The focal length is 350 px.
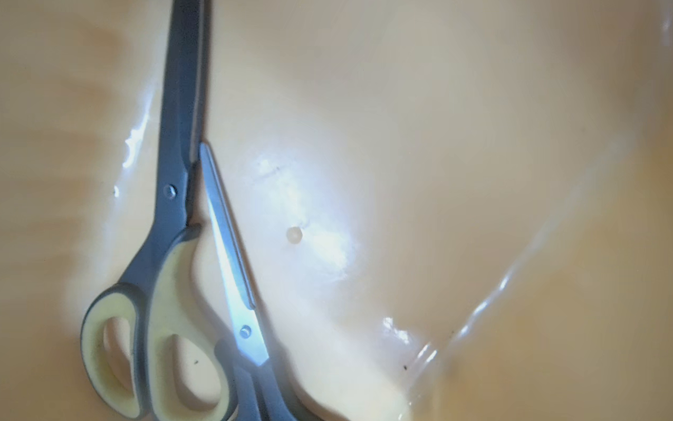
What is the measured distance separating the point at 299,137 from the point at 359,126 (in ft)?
0.07

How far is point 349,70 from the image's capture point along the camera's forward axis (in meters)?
0.11

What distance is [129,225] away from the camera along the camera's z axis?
0.15m

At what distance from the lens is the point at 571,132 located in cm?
9.7

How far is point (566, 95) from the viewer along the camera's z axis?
0.10 m

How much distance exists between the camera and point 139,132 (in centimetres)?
13.9

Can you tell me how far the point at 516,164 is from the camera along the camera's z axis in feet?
0.34

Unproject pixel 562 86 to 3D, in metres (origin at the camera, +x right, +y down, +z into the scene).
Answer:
(0.061, -0.030, 0.096)

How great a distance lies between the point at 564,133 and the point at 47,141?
16.3 centimetres

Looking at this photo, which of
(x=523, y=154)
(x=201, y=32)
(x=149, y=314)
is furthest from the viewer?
(x=149, y=314)

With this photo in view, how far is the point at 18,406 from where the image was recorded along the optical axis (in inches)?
5.14

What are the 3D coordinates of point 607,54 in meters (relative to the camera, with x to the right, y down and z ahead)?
(0.069, -0.037, 0.092)

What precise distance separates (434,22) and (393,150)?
34mm

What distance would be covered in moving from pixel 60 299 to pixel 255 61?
0.12 m

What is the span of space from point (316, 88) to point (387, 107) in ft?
0.08

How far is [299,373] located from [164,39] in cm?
12.5

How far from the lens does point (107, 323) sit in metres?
0.15

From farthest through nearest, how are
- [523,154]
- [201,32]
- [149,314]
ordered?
[149,314]
[201,32]
[523,154]

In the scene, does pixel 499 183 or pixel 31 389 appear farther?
pixel 31 389

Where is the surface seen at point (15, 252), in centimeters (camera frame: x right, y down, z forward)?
(-11.5, 1.5, 13.3)

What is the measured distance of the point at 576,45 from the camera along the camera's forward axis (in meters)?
0.09

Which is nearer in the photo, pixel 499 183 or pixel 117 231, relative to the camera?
pixel 499 183

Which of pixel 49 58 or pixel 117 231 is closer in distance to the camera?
pixel 49 58
